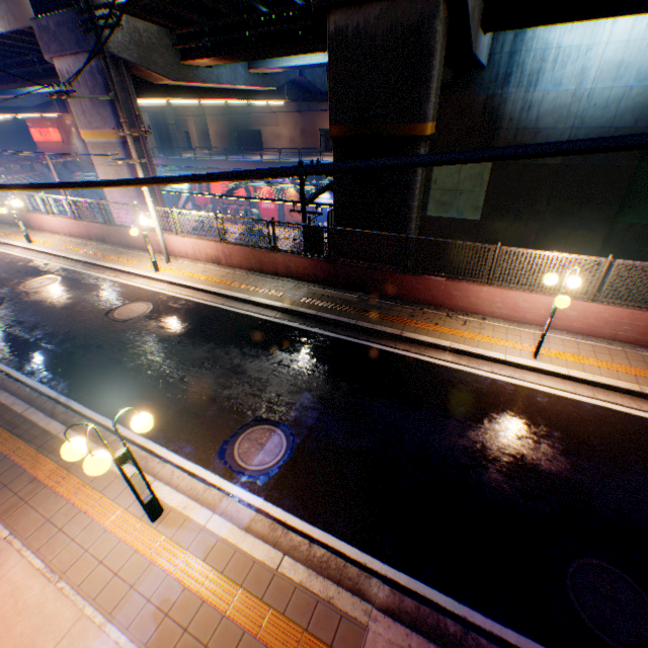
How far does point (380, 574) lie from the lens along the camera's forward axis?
15.5 ft

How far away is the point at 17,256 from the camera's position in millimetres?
16672

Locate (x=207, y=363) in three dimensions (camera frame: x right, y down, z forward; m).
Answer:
(-3.22, 1.10, 8.91)

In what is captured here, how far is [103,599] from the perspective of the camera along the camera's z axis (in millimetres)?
4418

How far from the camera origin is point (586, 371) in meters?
7.89

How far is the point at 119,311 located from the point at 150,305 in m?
1.00

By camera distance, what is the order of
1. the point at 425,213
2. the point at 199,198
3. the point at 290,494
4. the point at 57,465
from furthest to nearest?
the point at 199,198 > the point at 425,213 > the point at 57,465 > the point at 290,494

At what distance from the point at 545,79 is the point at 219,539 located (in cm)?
2096

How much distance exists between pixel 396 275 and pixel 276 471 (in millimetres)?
7102

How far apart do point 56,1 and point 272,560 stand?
20993 millimetres

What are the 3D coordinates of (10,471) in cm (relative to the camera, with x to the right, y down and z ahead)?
(-591, 278, 611)

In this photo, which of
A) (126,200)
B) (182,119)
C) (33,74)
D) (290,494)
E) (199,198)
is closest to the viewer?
(290,494)

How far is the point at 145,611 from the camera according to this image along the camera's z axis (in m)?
4.30

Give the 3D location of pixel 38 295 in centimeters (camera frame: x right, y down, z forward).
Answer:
(-1130, -114, 1284)

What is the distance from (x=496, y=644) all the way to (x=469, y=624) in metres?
0.33

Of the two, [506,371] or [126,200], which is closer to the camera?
[506,371]

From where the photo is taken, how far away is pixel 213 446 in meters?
6.68

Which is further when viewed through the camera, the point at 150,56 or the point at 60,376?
the point at 150,56

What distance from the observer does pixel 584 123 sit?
585 inches

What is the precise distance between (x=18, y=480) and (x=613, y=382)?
1253 centimetres

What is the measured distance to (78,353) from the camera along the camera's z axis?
9.49 m

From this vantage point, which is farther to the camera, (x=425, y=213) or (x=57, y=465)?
(x=425, y=213)

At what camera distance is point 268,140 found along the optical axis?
5641 cm
